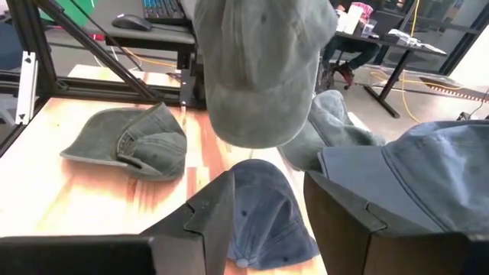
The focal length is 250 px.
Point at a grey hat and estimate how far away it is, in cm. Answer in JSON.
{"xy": [131, 138], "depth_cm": 50.9}
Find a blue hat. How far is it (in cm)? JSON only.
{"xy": [420, 176], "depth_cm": 25.5}
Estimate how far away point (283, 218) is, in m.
0.405
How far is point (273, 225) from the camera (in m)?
0.398
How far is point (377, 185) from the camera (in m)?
0.267
